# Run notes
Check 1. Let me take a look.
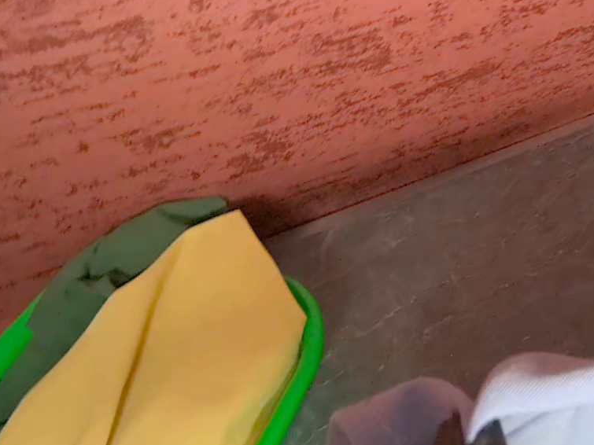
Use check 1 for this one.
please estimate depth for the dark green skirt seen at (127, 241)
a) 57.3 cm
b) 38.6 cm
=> a
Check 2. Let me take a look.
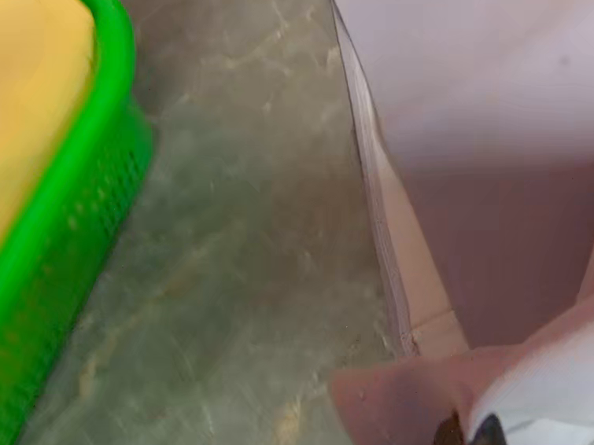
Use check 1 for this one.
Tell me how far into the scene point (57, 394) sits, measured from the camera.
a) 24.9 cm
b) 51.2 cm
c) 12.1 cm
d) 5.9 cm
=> b
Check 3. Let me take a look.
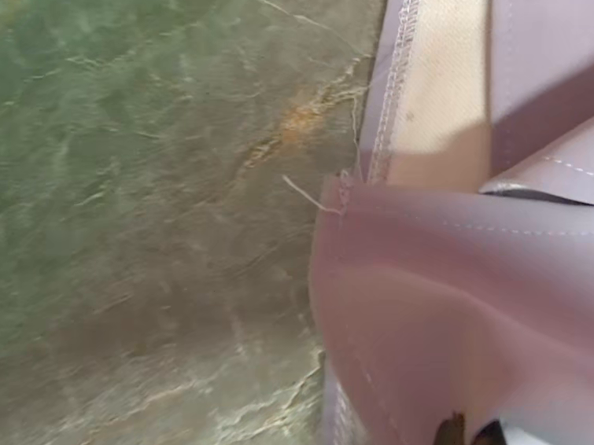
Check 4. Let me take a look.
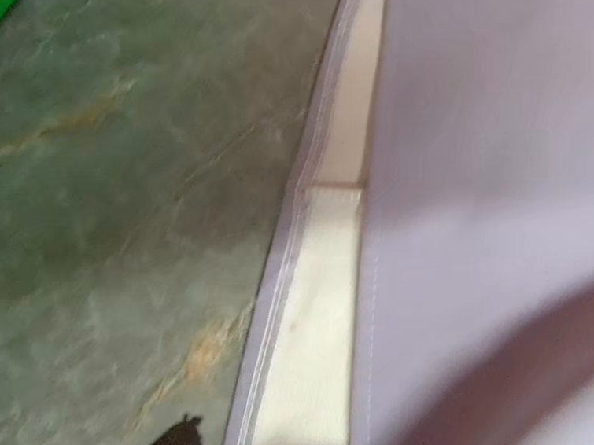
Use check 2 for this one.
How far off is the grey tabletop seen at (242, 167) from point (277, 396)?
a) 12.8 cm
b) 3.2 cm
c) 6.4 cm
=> a
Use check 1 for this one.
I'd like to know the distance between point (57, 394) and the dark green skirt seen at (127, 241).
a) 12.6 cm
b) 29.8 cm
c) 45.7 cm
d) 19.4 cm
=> a
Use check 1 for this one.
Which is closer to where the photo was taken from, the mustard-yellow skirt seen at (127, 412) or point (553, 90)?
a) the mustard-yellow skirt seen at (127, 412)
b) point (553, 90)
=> a
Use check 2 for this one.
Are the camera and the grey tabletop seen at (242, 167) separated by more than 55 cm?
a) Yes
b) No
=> b
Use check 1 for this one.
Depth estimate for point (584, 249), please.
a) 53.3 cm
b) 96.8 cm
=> a
